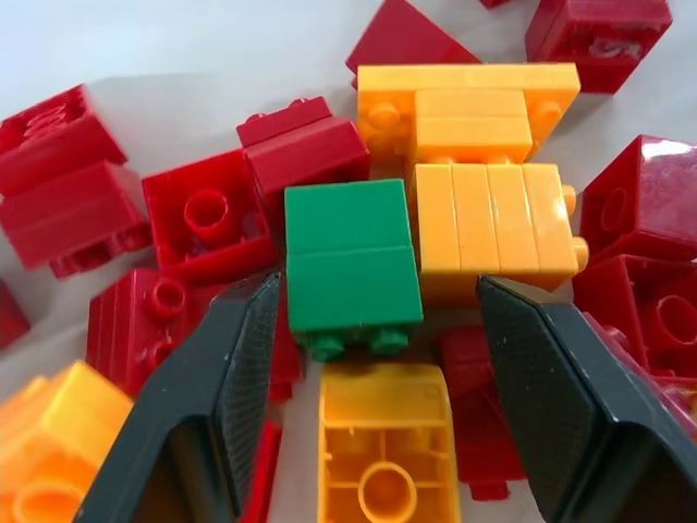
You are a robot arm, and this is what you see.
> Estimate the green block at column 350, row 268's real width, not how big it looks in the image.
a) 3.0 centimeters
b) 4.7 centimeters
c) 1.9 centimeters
a) 3.0 centimeters
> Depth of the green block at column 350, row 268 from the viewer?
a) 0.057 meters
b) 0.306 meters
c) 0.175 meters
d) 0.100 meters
d) 0.100 meters
